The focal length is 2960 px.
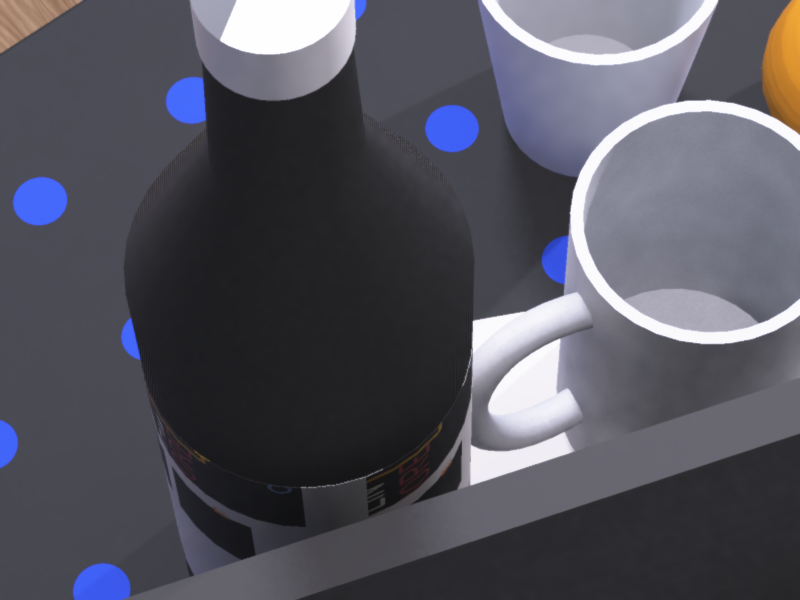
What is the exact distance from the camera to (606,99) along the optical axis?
0.804 meters

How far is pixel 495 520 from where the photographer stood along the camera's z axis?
0.632m

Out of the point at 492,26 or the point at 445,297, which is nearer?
the point at 445,297

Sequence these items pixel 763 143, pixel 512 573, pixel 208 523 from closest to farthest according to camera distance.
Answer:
1. pixel 512 573
2. pixel 208 523
3. pixel 763 143

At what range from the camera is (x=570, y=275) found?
29.46 inches

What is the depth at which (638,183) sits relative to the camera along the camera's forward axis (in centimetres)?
77.4

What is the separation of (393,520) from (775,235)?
19.5cm

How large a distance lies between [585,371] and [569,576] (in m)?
0.109

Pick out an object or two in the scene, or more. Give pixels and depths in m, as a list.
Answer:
- bottle [298, 296]: 0.601 m

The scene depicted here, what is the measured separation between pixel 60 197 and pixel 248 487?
220 millimetres

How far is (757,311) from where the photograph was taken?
2.720ft

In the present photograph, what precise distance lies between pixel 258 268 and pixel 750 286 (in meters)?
0.256

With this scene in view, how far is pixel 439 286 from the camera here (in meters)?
0.625

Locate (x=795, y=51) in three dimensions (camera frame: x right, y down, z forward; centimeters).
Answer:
(11.0, -6.9, 82.4)

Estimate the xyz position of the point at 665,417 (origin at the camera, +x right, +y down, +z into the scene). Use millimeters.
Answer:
(68, 30, 762)

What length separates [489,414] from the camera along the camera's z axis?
771mm

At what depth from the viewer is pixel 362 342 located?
614mm
